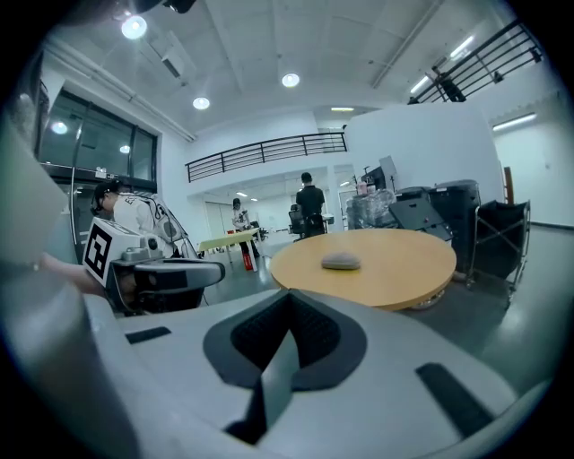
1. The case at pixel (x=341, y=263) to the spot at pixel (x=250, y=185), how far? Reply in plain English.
Around 5.07 metres, point to point.
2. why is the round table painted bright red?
It isn't red, the round table has a light wood-coloured top.
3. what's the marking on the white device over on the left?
It has a black and white square marker, like a fiducial tag.
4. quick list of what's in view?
gripper, table, small greyish object, people, folding chair, dark cases, railing, ceiling lights, windows
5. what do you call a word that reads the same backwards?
a palindrome
